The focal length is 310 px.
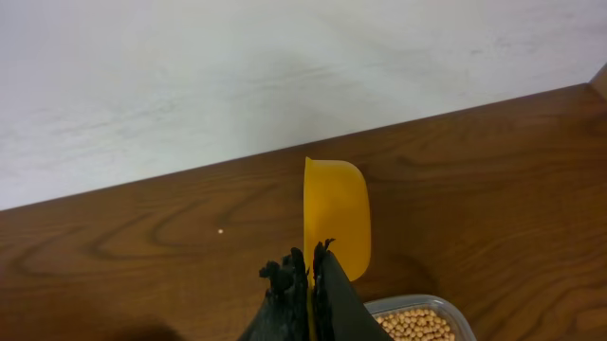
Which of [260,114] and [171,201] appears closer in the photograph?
[260,114]

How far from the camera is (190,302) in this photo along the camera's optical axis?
1.347 ft

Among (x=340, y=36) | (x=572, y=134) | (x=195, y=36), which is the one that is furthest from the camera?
(x=572, y=134)

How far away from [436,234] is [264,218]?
0.252 meters

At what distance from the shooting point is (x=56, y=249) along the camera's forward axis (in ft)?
1.521

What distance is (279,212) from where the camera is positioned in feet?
1.551

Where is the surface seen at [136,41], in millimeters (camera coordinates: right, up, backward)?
(-178, 138, -330)

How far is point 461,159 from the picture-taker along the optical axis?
1.649 ft

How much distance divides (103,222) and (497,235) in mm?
591

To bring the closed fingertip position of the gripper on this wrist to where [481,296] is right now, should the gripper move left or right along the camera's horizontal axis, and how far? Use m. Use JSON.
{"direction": "right", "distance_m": 0.232}

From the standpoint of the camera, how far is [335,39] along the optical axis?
15.16 inches

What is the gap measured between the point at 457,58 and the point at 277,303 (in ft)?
1.622

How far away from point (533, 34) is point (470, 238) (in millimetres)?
316

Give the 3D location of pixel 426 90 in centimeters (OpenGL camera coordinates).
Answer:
(20.4, 12.7, -49.9)

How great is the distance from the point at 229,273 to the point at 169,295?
8.5 centimetres

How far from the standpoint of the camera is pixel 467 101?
546 mm

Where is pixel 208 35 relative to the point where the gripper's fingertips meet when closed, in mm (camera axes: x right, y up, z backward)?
(-103, 184, -249)

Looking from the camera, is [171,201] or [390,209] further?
[171,201]

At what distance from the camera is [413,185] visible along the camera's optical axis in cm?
48.3

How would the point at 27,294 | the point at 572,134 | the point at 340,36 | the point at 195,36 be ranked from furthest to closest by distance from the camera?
the point at 572,134 → the point at 27,294 → the point at 340,36 → the point at 195,36

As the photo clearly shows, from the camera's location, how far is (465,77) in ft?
1.621

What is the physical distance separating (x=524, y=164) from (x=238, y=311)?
19.25 inches

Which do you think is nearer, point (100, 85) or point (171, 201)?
point (100, 85)

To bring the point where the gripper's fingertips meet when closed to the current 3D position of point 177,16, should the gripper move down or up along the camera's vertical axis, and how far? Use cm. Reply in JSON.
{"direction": "up", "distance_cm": 19.4}

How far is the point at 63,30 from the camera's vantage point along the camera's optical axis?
0.307m

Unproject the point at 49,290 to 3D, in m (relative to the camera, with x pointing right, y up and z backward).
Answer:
(-0.355, -0.173, -0.432)

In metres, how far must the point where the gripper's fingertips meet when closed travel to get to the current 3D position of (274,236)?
0.365
